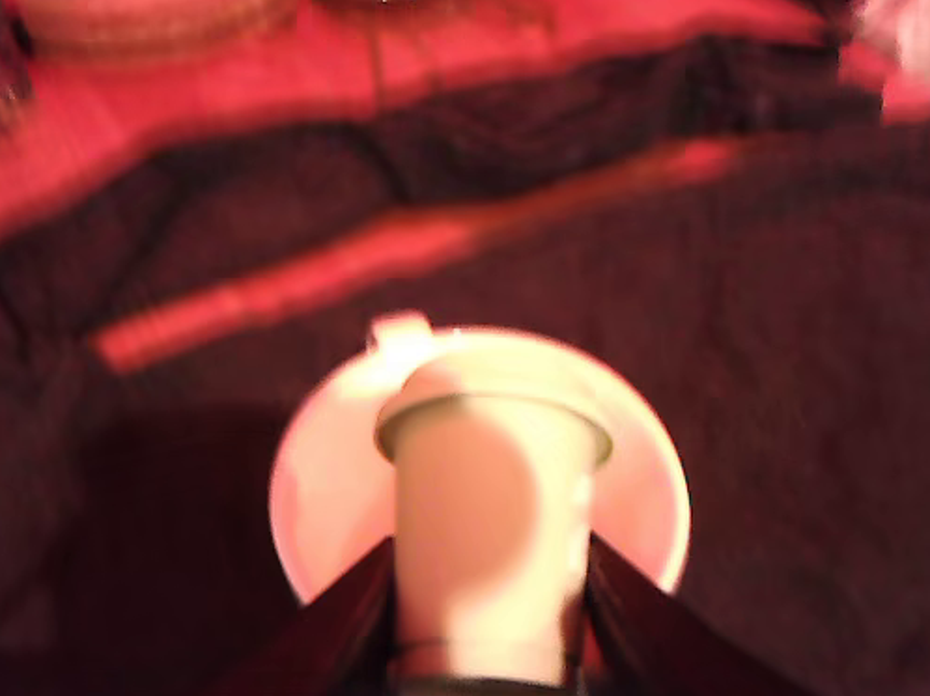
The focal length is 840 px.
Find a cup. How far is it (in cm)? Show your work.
Position in the image: (493, 437)
Edge pixels: (396, 507), (589, 527)
Apparent span = √((589 - 396)² + (527 - 507)²) = 194 px
True span ≈ 2.6 cm
Distance = focal length × true span / apparent span = 840 × 2.6 / 194 = 11.3 cm
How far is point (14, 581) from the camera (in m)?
0.227
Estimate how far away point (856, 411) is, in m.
0.273
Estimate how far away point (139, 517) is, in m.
0.242
